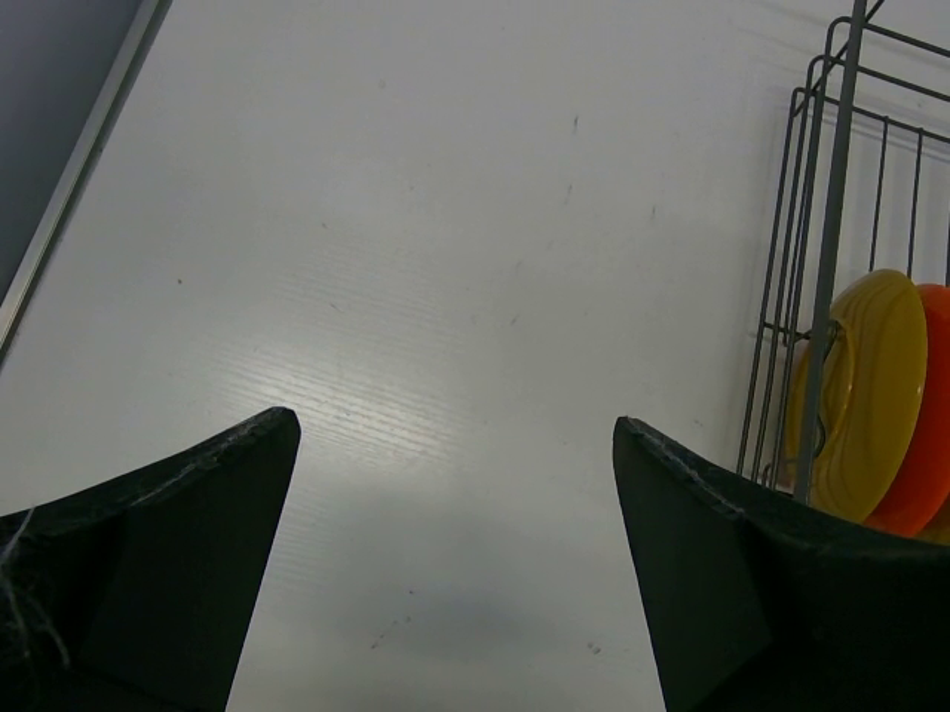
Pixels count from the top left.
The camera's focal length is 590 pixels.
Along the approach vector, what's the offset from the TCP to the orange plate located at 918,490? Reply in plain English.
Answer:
About 45mm.
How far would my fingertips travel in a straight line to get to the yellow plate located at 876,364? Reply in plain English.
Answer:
Looks like 240mm.
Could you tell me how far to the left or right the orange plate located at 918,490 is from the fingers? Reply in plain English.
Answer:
My estimate is 214mm to the right.
